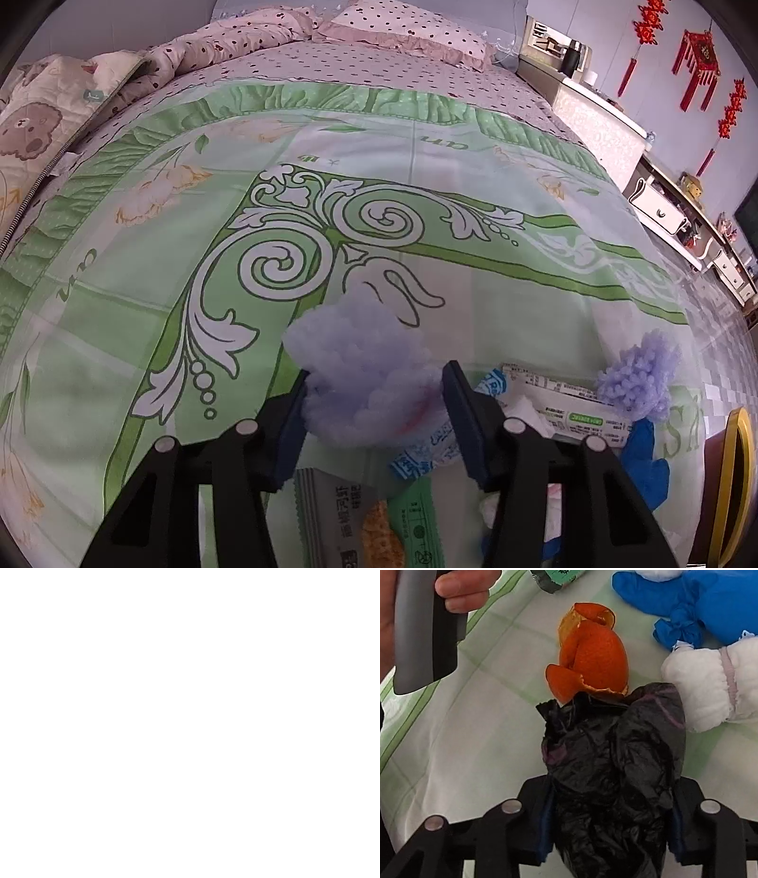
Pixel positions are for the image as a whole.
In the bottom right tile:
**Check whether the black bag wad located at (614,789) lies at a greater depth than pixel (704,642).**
No

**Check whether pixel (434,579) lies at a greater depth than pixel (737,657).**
Yes

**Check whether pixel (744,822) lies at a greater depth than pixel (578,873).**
No

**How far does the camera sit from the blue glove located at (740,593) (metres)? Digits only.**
0.098

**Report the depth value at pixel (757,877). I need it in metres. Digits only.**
0.085

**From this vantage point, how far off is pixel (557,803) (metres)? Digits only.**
0.102

